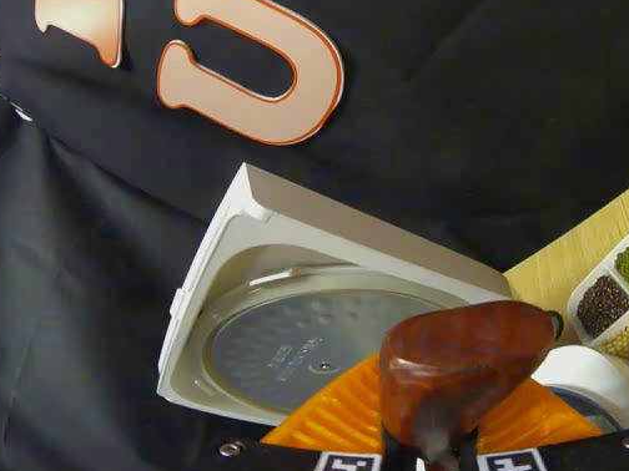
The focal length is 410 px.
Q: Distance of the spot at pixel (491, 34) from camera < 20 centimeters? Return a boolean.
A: False
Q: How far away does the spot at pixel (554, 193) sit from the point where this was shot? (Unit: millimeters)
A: Maybe 574 millimeters.
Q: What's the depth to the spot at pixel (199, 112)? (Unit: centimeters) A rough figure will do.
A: Estimated at 68 centimeters.
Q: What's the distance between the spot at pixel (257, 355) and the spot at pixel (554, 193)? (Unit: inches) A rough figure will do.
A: Just about 22 inches.
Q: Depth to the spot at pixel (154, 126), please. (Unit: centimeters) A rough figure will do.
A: Approximately 76 centimeters.
